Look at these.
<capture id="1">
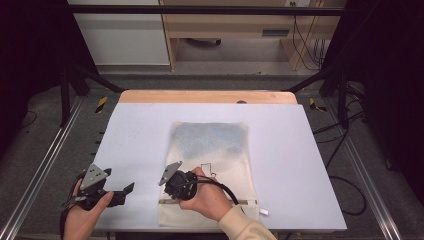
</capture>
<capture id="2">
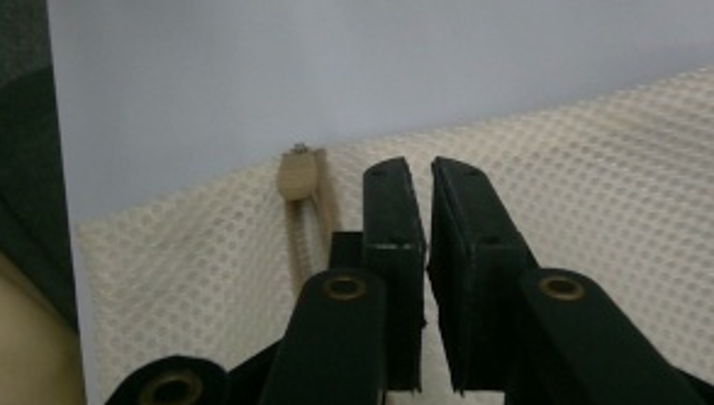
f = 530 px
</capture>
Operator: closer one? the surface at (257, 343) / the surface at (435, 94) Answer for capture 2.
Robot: Closer: the surface at (257, 343)
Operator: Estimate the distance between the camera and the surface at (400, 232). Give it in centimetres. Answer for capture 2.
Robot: Around 8.0 centimeters.
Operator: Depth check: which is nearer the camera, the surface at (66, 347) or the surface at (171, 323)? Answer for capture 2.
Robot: Should be the surface at (171, 323).
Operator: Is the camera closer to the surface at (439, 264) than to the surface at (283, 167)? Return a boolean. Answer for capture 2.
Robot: True
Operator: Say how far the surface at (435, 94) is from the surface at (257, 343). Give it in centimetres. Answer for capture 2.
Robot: Estimated: 9.5 centimeters.
